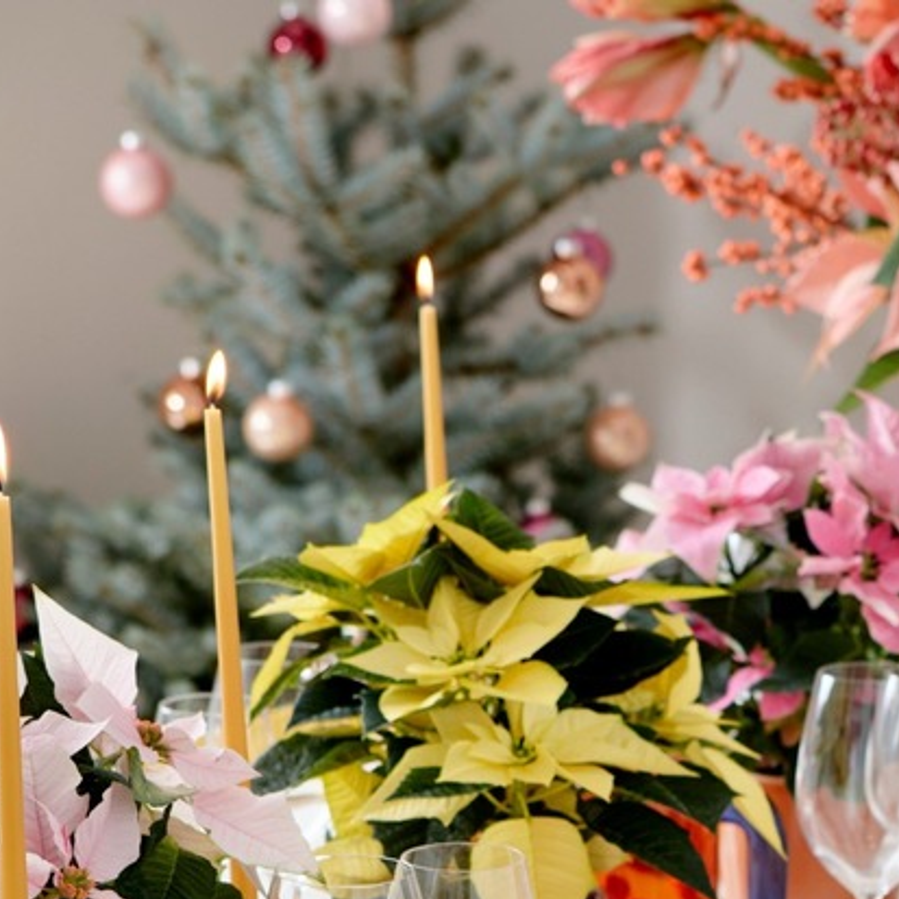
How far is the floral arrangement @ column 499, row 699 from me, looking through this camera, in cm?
210.0cm
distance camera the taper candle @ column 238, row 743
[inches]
75.2in
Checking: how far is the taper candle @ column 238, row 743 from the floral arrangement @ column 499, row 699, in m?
0.226m
